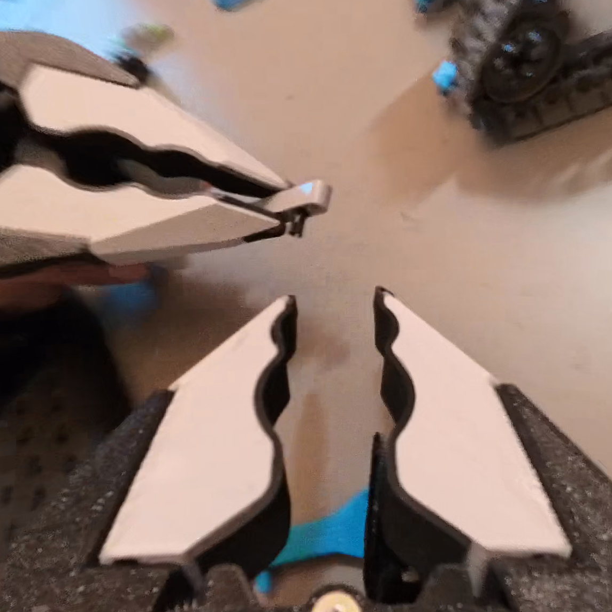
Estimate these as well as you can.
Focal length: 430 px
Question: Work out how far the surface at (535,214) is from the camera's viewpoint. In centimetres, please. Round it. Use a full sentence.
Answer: The camera sees the surface at (535,214) at a depth of 17 cm.

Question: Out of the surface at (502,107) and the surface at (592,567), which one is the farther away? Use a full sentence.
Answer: Depth comparison of the surface at (502,107) and the surface at (592,567): the farther is the surface at (502,107).

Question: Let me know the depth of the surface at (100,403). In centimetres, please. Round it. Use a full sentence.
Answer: The estimated depth of the surface at (100,403) from the camera is 23 cm.

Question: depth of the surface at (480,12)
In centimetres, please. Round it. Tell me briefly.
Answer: The scene depth at the surface at (480,12) is 16 cm.

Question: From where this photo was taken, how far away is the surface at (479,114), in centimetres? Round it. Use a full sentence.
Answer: The surface at (479,114) has a depth from the camera of 18 cm.

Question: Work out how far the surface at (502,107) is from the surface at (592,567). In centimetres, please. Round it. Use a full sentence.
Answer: In the real scene, the surface at (502,107) and the surface at (592,567) are separated by 18 cm, point to point.

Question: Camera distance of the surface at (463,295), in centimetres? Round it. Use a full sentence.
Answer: The distance from the camera to the surface at (463,295) is 17 cm.

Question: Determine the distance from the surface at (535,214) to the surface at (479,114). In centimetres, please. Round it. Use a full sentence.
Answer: Going straight from the surface at (535,214) to the surface at (479,114) covers 5 cm.

